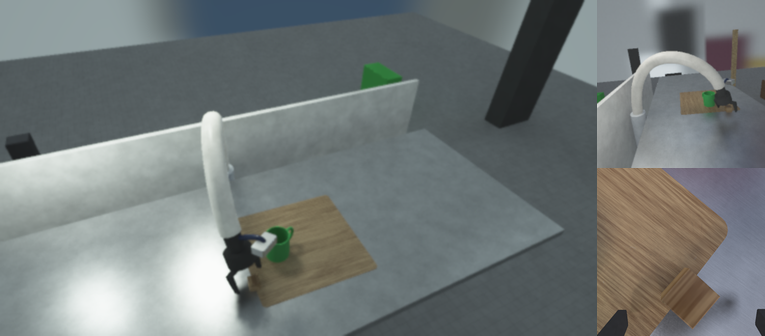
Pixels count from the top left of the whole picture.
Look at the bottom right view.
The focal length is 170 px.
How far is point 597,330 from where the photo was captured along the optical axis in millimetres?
145

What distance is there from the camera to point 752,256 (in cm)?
16.6

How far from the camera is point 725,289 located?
0.161 m

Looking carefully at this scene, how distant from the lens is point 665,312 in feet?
0.500

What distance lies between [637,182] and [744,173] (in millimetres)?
107

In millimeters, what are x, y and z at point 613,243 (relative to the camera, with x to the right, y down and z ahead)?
(-61, -7, 152)

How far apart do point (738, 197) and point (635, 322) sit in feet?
0.500

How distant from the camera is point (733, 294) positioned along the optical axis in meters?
0.161

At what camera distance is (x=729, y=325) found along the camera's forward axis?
15.9 centimetres

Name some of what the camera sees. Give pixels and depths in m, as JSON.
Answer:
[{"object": "block", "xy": [689, 297], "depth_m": 0.124}]

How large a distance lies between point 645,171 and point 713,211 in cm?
7.5

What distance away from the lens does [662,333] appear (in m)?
0.152

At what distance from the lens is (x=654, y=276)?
0.504 ft

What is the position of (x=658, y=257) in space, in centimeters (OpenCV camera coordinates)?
(-2.1, 0.5, 15.5)

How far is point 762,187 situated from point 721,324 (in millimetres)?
141
